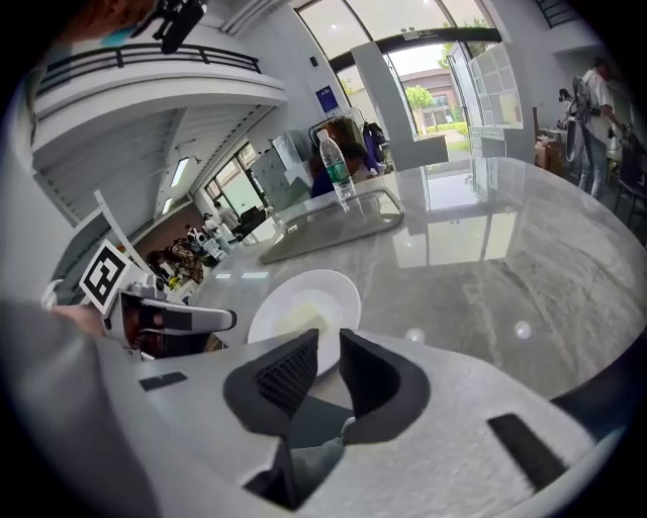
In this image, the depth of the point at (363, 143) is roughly 2.252 meters.
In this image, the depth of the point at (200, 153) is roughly 2.732 meters.
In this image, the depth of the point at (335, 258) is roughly 0.259 meters.
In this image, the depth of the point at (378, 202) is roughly 0.367 meters.
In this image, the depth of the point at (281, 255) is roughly 0.353 meters.
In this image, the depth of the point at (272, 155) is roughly 2.756 meters.
